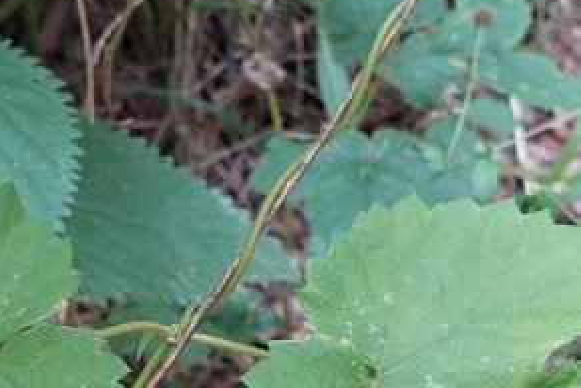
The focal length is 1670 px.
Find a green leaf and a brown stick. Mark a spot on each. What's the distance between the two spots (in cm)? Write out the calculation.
Green leaf: at (364, 177), depth ≈ 63.6 cm
Brown stick: at (83, 29), depth ≈ 62.6 cm
Offset across the image ≈ 12.0 cm
Depth offset = 63.6 − 62.6 = 1.0 cm
Distance = √(offset across the image² + depth offset²) = √(12.0² + 1.0²) = 12.0 cm
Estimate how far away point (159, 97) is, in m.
0.770
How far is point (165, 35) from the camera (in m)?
0.761
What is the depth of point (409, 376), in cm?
47.5
